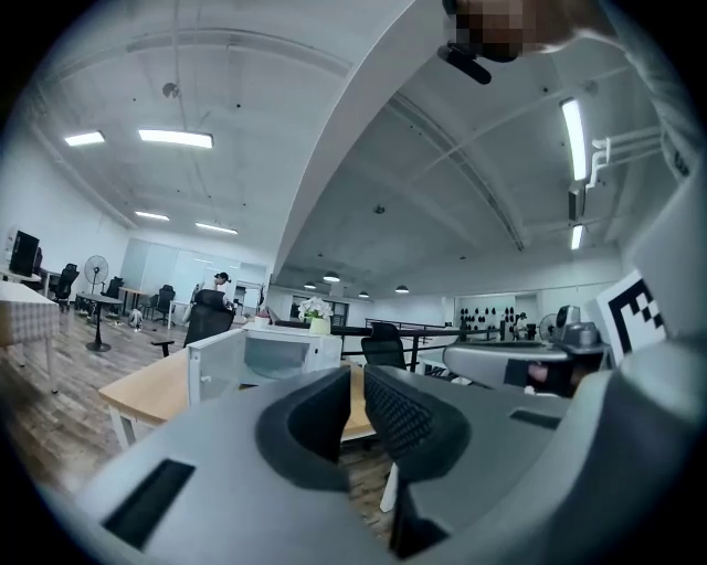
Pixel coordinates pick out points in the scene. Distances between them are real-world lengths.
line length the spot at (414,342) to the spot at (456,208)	2.38 metres.
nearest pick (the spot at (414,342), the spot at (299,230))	The spot at (414,342).
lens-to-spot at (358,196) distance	2.53 metres.
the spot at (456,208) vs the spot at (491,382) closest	The spot at (491,382).
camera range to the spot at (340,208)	2.80 metres.
